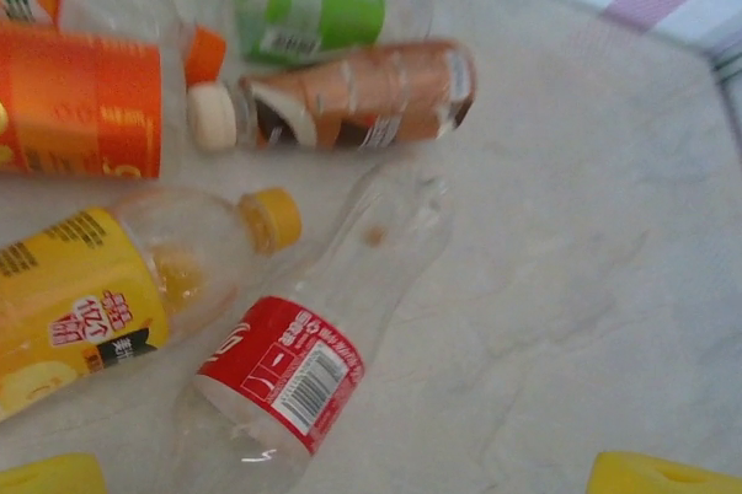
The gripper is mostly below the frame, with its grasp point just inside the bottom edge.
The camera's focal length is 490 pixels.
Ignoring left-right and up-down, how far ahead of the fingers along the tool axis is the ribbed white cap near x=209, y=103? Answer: 7.4 in
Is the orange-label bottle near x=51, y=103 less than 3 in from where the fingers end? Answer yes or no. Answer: no
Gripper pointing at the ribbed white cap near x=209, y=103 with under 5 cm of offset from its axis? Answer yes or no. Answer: no
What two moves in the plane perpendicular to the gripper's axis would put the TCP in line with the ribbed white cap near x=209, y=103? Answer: left by 2.6 in, up by 2.1 in
